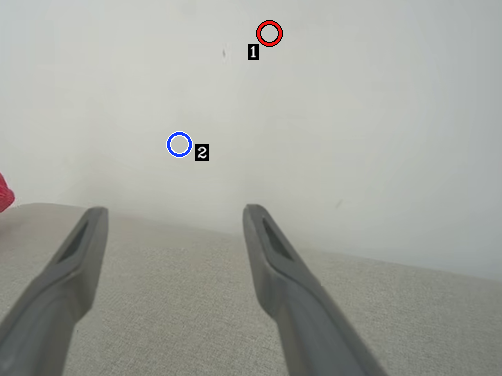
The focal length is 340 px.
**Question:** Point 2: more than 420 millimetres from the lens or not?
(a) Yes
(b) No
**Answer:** a

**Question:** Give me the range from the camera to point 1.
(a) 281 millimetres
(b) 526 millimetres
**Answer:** b

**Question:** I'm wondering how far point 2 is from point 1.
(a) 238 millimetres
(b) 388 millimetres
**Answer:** a

